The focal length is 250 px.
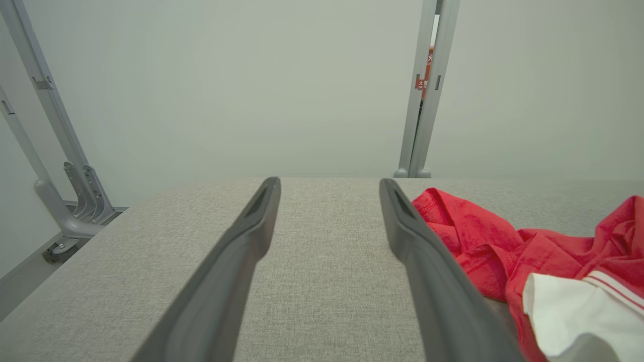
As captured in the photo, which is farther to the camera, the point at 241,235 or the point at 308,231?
the point at 308,231

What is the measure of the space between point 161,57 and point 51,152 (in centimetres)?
51.7

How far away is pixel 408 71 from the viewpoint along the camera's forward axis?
590mm

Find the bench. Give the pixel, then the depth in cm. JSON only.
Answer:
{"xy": [322, 200], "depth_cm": 34.8}

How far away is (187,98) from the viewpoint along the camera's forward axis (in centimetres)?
64.8

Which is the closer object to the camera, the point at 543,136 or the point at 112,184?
the point at 543,136

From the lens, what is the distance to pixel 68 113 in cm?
67.8

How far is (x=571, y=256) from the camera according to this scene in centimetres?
19.1

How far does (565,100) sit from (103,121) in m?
1.254

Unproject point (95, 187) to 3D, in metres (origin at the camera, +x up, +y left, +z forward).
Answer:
(-0.049, 0.750, 0.797)

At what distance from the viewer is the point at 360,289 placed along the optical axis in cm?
21.9

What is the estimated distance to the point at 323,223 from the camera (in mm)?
299

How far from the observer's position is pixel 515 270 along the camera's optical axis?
0.190 meters

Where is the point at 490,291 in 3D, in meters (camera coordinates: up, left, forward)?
(-0.100, -0.143, 0.201)

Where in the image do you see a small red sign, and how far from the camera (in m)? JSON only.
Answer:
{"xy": [423, 82], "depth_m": 0.602}

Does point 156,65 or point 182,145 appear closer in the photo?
point 156,65

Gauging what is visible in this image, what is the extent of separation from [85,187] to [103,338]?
0.861 meters

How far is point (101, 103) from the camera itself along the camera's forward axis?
2.170ft

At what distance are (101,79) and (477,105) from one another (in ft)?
3.237
